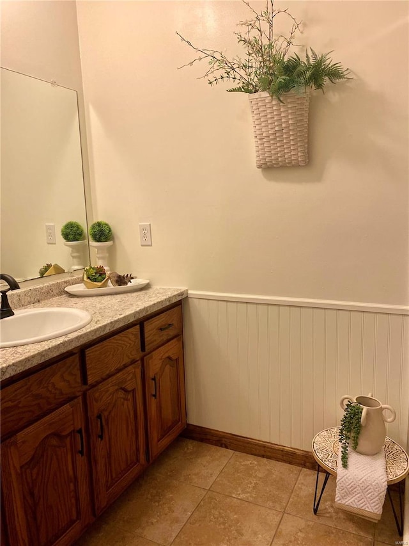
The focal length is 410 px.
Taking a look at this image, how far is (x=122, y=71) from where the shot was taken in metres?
2.08

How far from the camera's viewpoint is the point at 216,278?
2.02 m

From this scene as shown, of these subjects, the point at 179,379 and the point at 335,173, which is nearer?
the point at 335,173

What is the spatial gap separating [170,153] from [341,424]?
1438mm

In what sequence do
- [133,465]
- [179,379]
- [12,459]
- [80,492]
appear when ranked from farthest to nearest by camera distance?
[179,379], [133,465], [80,492], [12,459]

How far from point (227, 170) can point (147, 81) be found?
62 cm

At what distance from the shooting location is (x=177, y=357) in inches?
81.4

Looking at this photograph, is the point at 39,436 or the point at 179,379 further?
the point at 179,379

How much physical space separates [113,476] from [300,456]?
0.87 meters

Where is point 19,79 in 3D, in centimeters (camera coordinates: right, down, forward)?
(-83, -87, 185)

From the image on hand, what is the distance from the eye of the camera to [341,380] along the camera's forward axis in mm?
1808

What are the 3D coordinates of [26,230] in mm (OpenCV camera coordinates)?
(-826, -199, 1907)

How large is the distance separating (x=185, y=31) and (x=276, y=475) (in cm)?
210

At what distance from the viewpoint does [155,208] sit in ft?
6.93

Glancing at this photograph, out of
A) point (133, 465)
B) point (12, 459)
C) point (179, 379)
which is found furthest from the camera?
point (179, 379)

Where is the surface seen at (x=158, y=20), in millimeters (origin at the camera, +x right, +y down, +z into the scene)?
(-220, -1198, 1954)

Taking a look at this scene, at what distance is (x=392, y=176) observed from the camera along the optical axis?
1.61 m

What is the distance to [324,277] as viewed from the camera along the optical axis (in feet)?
5.86

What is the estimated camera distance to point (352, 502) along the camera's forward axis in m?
1.48

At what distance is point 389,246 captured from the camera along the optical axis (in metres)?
1.65

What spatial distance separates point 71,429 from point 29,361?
351 millimetres

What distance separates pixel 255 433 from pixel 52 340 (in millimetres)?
1180

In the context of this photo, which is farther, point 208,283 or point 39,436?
point 208,283
